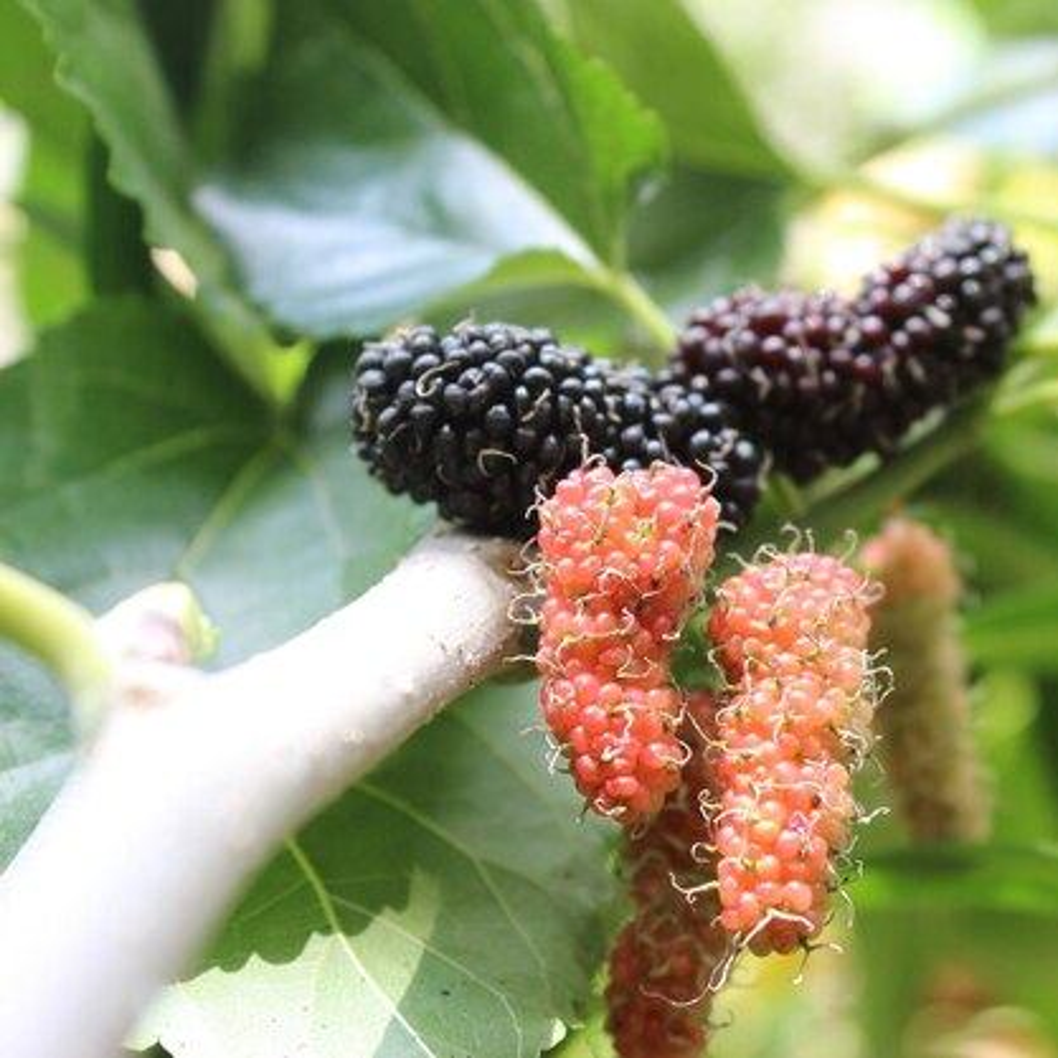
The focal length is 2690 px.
Could you tell me the width of the red mulberry at column 785, row 742? (in millimetres) Reply in plain English. Answer: About 9 mm, judging by the image.
What's the grasp width for the black mulberry at column 526, row 424? (in millimetres) Reply in plain English. Answer: It's about 14 mm across.
From end to end, how long is the black mulberry at column 526, row 424? (in millimetres) Reply in plain English. Answer: I'd put the black mulberry at column 526, row 424 at 29 mm.
how long is the red mulberry at column 785, row 742
(in millimetres) Reply in plain English. Answer: About 26 mm.
For the log: distance between the red mulberry at column 785, row 742 and the green leaf at column 366, row 194? (in millimetres) Reply in plain English. Answer: Roughly 88 mm in a straight line.
